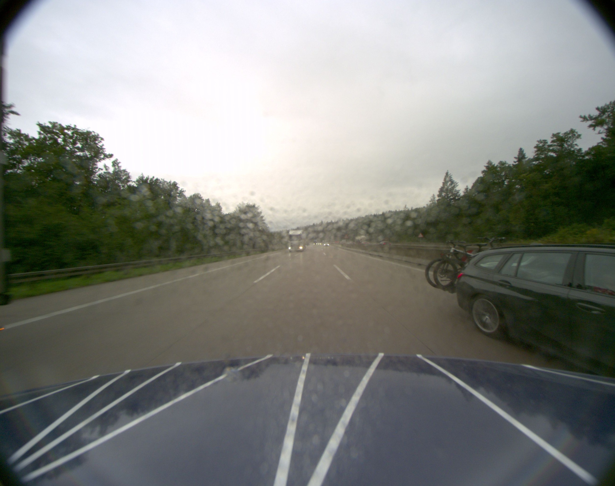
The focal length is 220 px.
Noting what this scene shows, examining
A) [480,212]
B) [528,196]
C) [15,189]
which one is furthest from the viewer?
[480,212]

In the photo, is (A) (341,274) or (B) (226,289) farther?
(A) (341,274)

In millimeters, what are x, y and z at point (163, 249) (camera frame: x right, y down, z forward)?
(-14138, 371, 20988)

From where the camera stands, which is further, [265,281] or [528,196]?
[528,196]

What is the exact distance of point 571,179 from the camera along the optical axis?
173 feet

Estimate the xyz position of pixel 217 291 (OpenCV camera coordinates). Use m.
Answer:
(-3.35, 1.67, 7.94)

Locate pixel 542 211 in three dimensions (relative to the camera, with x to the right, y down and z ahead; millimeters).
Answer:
(47527, -6836, 43842)

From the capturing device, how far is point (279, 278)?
10.4 meters

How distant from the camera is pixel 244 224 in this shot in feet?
147

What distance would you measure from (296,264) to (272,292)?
9116 millimetres

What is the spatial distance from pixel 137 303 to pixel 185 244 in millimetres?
19965

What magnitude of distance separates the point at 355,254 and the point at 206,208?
64.7m

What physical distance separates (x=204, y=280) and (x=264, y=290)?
4.23 m

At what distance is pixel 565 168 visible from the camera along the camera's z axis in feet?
192

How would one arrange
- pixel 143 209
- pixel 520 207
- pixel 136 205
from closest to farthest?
1. pixel 143 209
2. pixel 136 205
3. pixel 520 207

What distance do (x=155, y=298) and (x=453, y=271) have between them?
28.1ft

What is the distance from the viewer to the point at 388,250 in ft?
63.1

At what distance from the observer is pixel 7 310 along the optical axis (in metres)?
2.38

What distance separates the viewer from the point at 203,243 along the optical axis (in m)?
28.3

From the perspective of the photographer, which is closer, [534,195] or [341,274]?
[341,274]

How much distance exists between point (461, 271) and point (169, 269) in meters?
15.8

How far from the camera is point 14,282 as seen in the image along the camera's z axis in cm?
244

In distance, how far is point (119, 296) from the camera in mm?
7479
